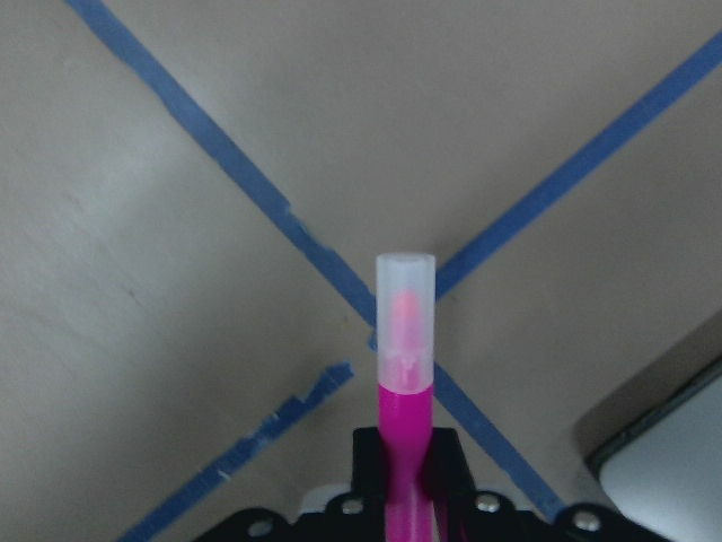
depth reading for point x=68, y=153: 0.191 m.
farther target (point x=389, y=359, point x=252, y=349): Point x=252, y=349.
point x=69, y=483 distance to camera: 0.222 m.
